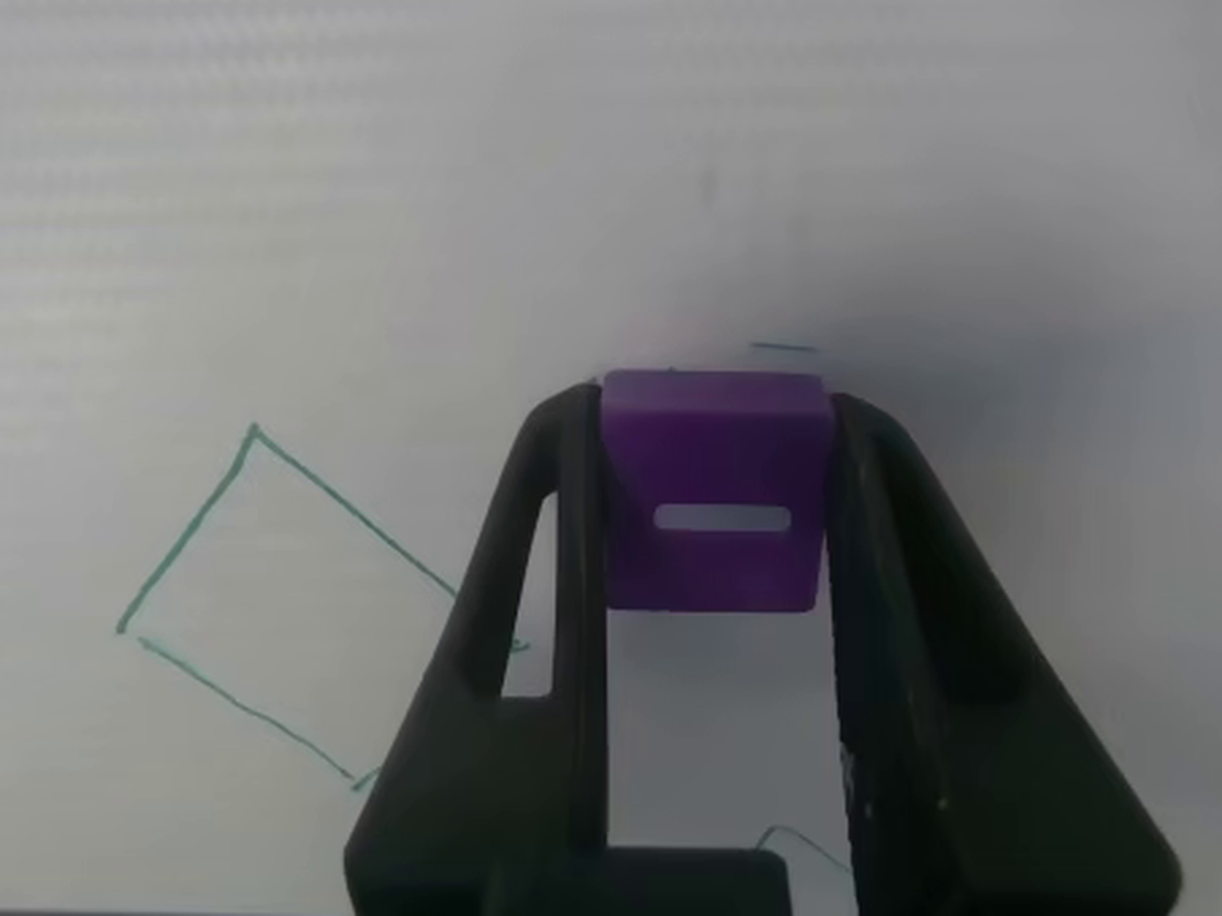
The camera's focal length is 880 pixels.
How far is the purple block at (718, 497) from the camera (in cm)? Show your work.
Actual size ≈ 3.3 cm
Edges: (718, 375), (718, 611)
Size in pixels = 611 − 375 = 236 px
Depth = focal length × actual size ÷ size in pixels = 880 × 3.3 ÷ 236 = 12.3 cm
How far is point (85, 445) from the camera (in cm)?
12.5
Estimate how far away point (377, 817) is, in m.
0.072
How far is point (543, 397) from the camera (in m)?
0.122
